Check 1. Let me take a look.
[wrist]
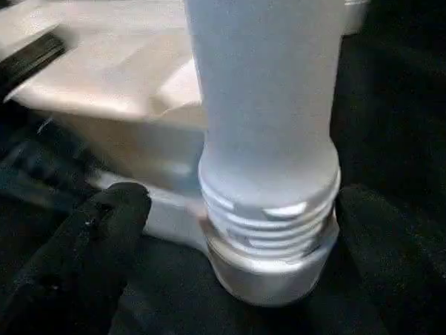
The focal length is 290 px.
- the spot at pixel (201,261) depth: 16cm.
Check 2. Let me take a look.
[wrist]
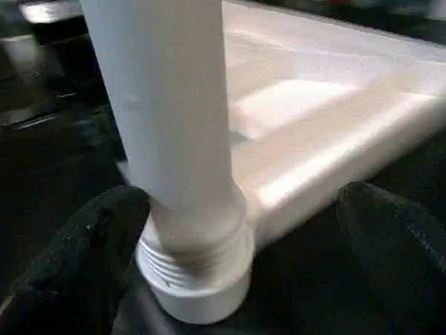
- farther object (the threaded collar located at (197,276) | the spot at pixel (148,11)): The threaded collar located at (197,276).
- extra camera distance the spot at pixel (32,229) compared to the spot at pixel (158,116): 11cm.
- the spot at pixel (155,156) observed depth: 10cm.
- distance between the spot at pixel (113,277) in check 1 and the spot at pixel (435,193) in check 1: 20cm.
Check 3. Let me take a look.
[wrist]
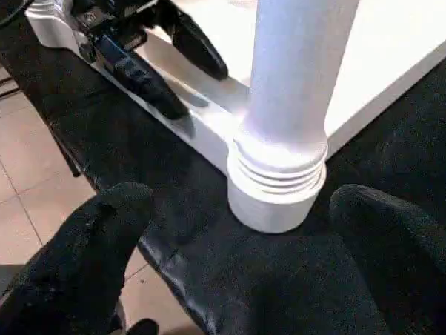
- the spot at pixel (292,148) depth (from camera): 16cm.
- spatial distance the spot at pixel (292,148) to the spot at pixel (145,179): 13cm.
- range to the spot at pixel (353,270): 19cm.
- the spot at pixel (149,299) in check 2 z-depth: 16cm.
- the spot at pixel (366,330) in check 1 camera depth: 13cm.
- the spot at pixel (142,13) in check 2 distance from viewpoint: 8cm.
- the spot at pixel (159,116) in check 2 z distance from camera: 10cm.
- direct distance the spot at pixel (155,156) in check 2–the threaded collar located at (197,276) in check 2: 6cm.
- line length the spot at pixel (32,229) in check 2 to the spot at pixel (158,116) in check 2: 17cm.
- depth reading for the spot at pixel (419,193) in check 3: 23cm.
